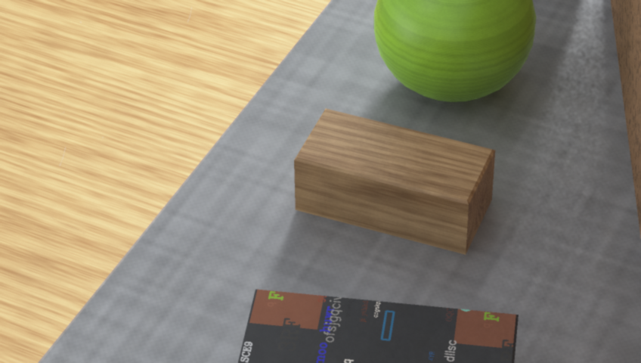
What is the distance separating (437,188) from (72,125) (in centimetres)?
122.7

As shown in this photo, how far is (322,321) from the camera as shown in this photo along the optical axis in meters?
0.591

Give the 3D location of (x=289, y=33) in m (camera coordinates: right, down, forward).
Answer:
(-0.033, -0.155, 1.948)

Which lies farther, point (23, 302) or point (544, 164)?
point (23, 302)

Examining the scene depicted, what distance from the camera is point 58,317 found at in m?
1.646

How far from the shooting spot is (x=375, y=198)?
65.9 centimetres

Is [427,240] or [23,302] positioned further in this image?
[23,302]

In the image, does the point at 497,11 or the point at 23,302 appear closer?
the point at 497,11

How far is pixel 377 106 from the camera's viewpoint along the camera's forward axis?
72.3 centimetres

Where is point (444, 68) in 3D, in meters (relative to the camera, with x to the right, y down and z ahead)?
(0.046, -0.042, 0.691)

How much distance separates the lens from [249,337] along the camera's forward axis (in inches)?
23.09

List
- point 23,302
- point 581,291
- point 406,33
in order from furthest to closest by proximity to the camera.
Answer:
point 23,302 → point 406,33 → point 581,291

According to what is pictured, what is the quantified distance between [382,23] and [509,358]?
0.173 metres

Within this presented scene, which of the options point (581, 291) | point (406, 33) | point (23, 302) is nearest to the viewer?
point (581, 291)

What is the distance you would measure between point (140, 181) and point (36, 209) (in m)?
0.102

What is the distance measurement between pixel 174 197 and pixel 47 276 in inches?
40.19

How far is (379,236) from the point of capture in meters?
0.669

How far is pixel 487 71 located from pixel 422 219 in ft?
0.234

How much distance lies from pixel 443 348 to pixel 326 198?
0.342 ft

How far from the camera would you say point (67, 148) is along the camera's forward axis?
1815mm

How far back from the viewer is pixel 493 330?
0.588 metres

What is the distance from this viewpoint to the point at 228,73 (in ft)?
6.231

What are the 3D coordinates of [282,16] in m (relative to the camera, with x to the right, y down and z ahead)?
(-0.041, -0.175, 1.970)
